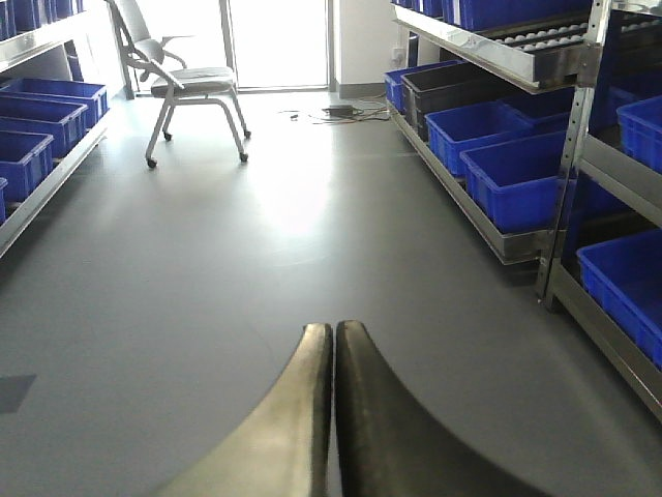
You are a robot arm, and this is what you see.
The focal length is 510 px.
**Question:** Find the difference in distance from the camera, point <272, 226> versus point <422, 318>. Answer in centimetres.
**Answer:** 62 cm

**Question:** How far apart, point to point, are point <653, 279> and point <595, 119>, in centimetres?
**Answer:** 44 cm

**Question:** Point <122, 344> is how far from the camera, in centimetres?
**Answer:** 159 cm

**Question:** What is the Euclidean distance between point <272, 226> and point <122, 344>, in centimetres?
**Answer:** 86 cm

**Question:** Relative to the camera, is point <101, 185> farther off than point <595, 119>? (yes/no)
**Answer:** yes

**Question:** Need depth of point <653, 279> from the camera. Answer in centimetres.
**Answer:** 135 cm

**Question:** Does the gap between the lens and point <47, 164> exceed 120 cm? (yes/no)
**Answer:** yes

